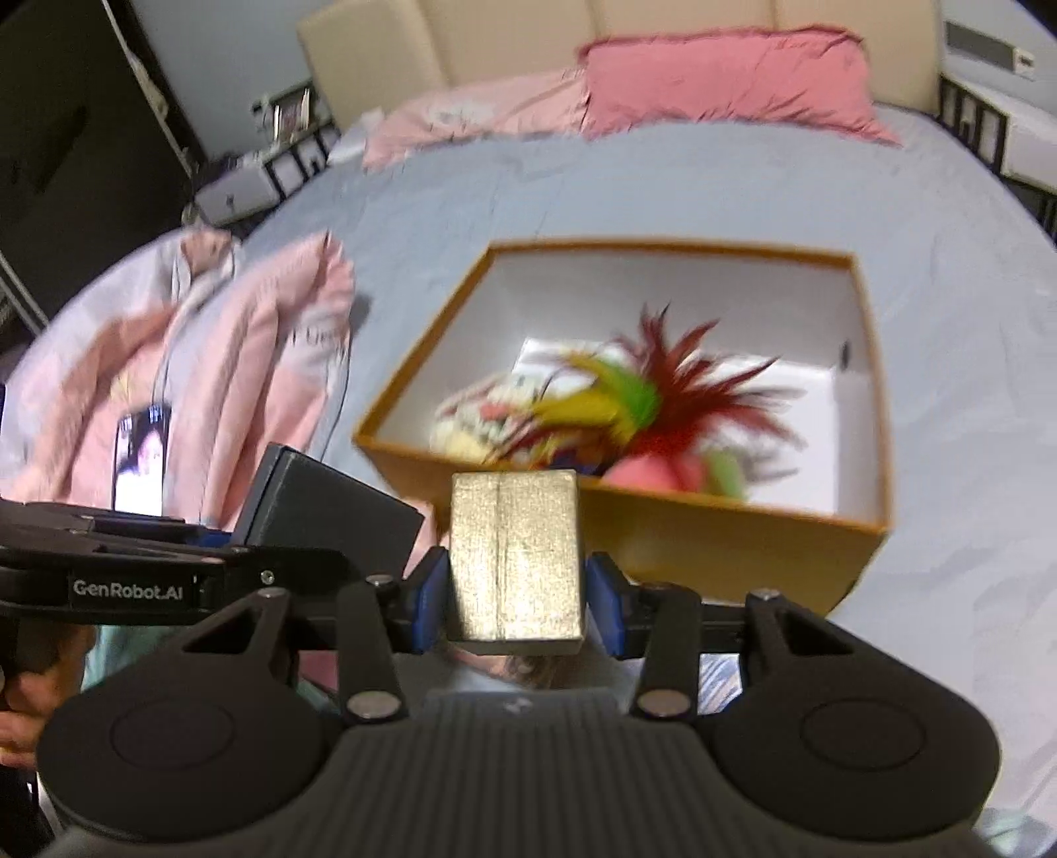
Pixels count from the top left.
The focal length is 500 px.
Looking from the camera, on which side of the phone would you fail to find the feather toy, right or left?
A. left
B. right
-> A. left
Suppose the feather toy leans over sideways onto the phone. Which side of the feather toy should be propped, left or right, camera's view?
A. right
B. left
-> B. left
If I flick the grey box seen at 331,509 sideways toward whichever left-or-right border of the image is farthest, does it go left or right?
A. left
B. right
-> B. right
